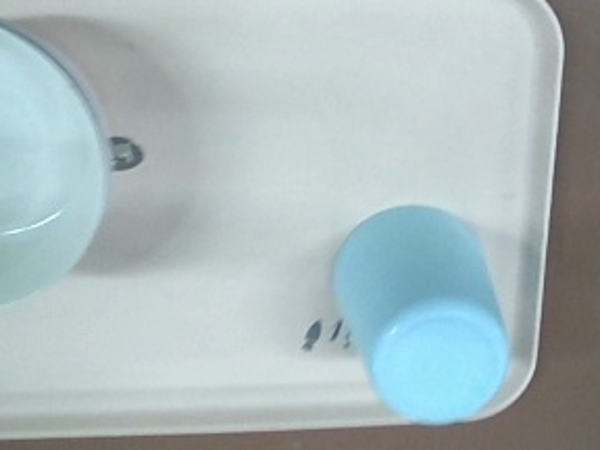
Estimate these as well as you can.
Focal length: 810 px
The blue cup has a width of six centimetres.
